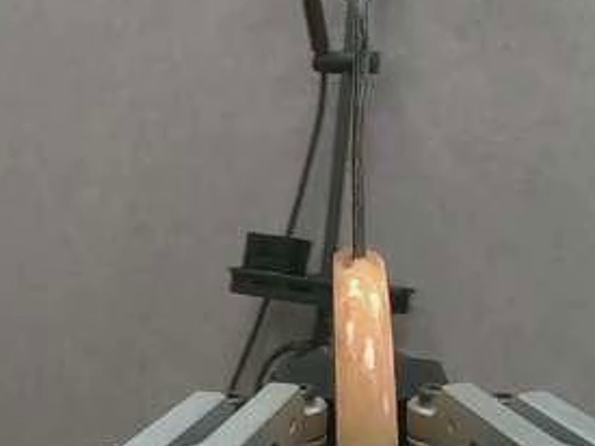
**Question:** distance camera the surface at (146, 130)
Use meters.
**Answer:** 1.60

**Question:** So how far away from us is the surface at (252, 195) in this picture, in meters?
**Answer:** 1.49

**Question:** Q: distance between the surface at (271, 330) and the surface at (252, 195), in meters?
**Answer:** 0.23

**Question:** Camera distance of the surface at (143, 7), in meters?
**Answer:** 1.62

